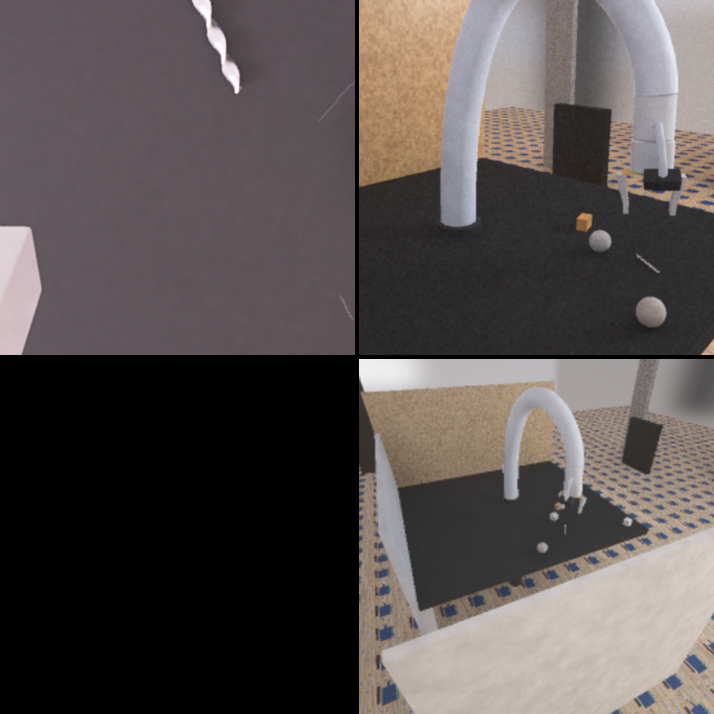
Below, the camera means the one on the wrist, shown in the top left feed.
Please estimate the fingertips' distance from the drill bit. Answer: 0.087 m
